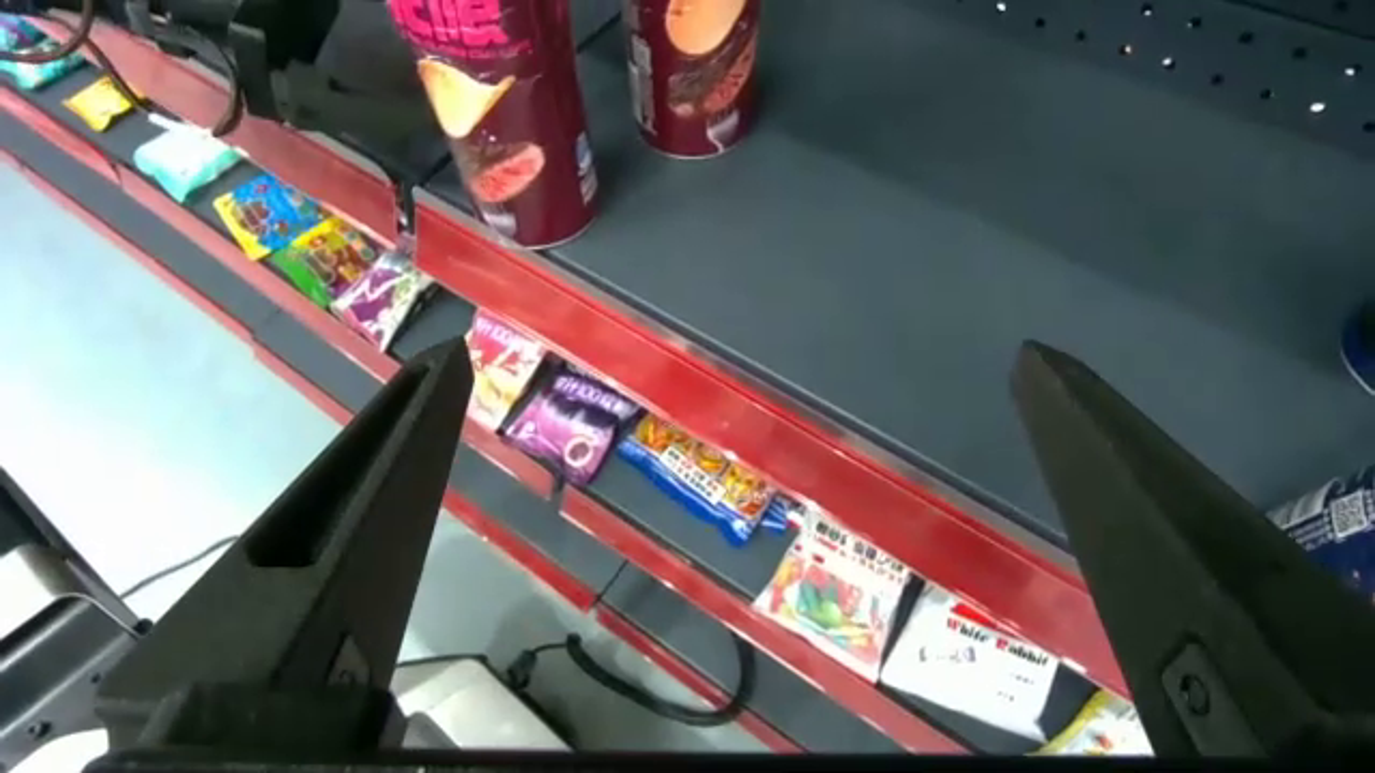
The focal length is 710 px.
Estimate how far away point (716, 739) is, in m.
1.06
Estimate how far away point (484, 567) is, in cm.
120.5
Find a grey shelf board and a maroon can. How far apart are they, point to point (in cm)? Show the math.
Grey shelf board: at (976, 196), depth ≈ 36.9 cm
Maroon can: at (495, 44), depth ≈ 25.1 cm
Gap in the image plane ≈ 22.0 cm
Depth gap = 36.9 - 25.1 = 11.8 cm
Total distance = sqrt(gap in the image plane^2 + depth gap^2) = sqrt(22.0^2 + 11.8^2) = 25.0 cm
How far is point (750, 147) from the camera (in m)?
0.39
